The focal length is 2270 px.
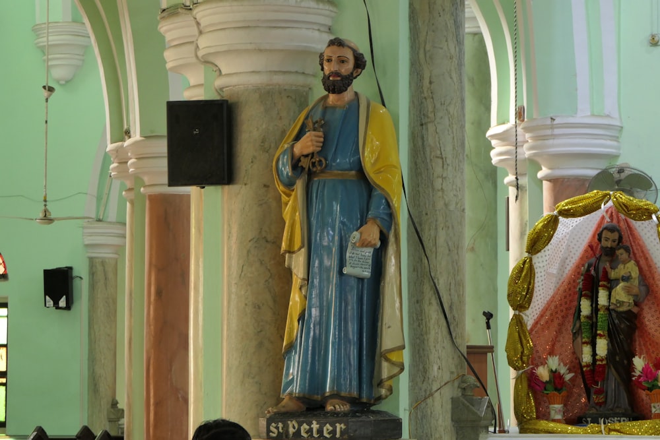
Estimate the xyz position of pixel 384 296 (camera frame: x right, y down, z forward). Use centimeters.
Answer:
(26, 36, 1069)

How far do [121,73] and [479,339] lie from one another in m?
6.07

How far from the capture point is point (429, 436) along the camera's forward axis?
11924mm

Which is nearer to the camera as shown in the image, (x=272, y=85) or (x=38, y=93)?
(x=272, y=85)

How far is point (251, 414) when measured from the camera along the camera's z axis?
11397 mm

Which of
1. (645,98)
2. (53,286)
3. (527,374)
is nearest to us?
(527,374)

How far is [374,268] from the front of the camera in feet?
35.4

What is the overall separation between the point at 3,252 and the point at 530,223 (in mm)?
12331

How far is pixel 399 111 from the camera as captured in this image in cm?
1169

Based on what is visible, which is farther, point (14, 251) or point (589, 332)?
point (14, 251)

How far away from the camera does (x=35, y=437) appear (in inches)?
833

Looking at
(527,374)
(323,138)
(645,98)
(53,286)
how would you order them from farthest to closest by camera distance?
(53,286) > (645,98) > (527,374) > (323,138)

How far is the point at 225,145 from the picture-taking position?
11690mm

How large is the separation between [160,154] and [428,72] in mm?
5332

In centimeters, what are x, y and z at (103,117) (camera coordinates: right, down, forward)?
(-302, -137, 3026)

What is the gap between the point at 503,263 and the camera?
78.2 ft

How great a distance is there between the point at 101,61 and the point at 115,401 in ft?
36.6

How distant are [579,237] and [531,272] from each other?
16.5 inches

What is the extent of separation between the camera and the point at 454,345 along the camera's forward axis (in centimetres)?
1200

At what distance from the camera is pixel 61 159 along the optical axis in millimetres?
30234

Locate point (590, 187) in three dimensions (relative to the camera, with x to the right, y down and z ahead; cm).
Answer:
(189, -23, 1651)

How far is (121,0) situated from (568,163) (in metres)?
3.83

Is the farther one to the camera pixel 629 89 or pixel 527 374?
pixel 629 89
